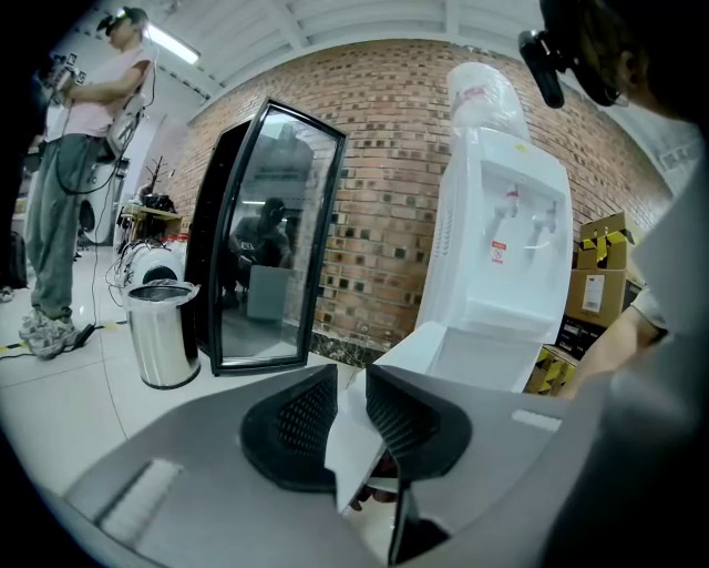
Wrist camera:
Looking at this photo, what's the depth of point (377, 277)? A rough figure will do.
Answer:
Roughly 29 inches from the viewpoint.
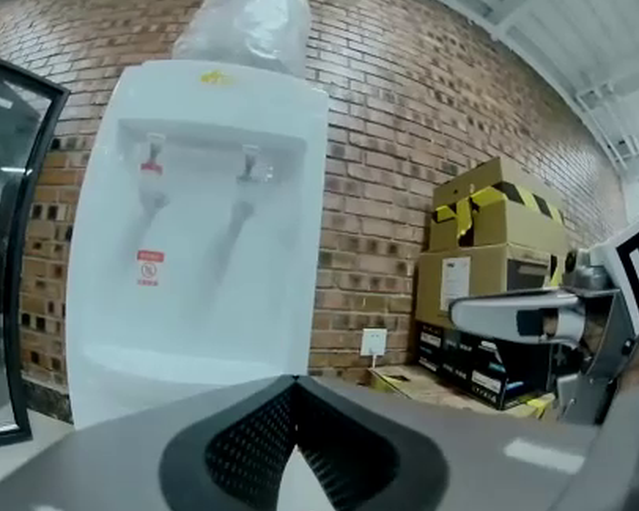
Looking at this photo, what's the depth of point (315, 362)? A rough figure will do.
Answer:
Roughly 27 inches from the viewpoint.
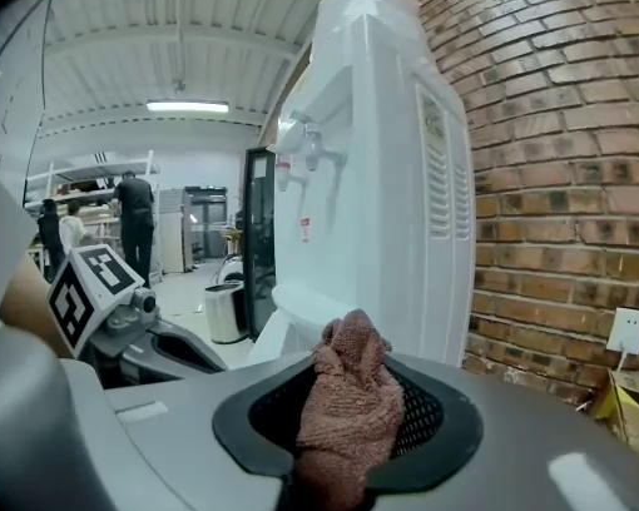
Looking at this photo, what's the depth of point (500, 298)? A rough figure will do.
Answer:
Roughly 13 inches from the viewpoint.
